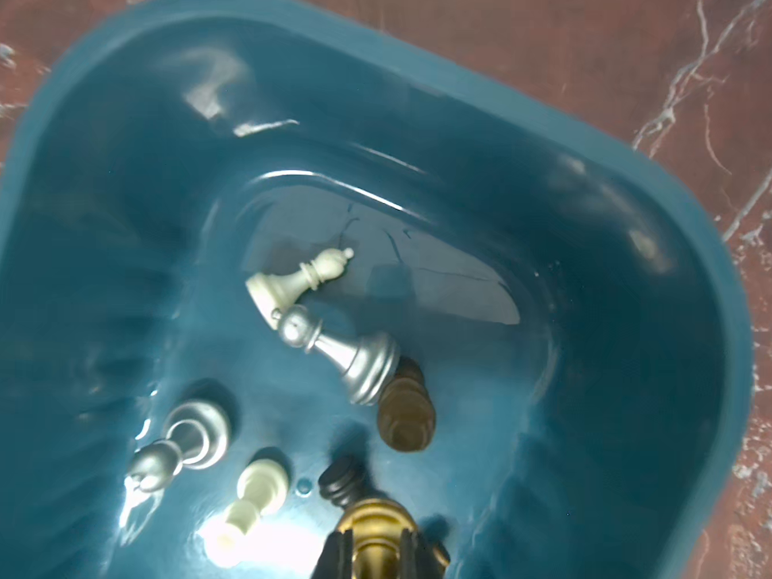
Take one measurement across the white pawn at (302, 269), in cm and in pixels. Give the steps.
Actual span ≈ 3.2 cm
Edge pixels: (257, 307), (329, 248)
Span in the image = √((329 - 257)² + (307 - 248)²) = 93 px
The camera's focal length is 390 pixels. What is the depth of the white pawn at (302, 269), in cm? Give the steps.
Depth = focal length · actual span / span in the image = 390 · 3.2 / 93 = 13.4 cm
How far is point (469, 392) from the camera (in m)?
0.14
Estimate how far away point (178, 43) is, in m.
0.08
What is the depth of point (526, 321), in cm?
13.9
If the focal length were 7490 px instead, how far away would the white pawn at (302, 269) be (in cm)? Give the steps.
Depth = focal length · actual span / span in the image = 7490 · 3.2 / 93 = 257.7 cm
